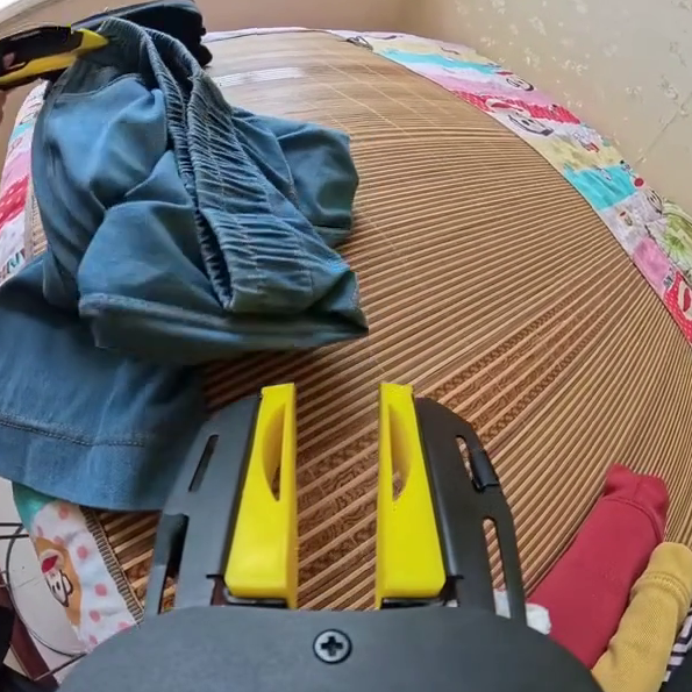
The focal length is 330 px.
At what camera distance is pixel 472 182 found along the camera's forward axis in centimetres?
44.0

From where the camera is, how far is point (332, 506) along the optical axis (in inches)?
7.84

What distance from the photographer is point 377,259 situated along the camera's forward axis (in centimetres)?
31.4

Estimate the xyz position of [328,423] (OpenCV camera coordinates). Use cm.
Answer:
(-1.2, 5.5, 22.7)

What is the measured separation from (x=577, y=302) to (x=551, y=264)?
63 millimetres

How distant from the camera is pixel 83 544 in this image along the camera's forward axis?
0.482 feet

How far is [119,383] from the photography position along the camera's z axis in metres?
0.194

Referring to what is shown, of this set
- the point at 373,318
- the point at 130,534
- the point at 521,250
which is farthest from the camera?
the point at 521,250

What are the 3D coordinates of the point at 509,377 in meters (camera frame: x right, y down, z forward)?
(0.153, 0.025, 0.284)

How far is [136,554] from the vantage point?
15.5cm

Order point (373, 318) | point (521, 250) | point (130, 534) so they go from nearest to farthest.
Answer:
point (130, 534)
point (373, 318)
point (521, 250)

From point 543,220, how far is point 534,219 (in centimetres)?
2.4

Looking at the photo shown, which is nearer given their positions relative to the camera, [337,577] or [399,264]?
[337,577]

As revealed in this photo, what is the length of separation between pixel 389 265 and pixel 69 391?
29.1 centimetres

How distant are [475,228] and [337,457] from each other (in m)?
0.321

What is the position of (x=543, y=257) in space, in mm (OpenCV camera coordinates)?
(266, -127, 397)

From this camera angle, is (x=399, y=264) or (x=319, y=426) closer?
(x=319, y=426)

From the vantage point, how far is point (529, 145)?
607 mm

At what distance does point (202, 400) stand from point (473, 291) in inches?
10.81

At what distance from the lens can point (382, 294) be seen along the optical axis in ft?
0.964

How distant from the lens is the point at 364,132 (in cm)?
44.4

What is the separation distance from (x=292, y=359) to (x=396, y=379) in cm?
8.2

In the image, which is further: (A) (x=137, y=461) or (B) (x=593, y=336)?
(B) (x=593, y=336)
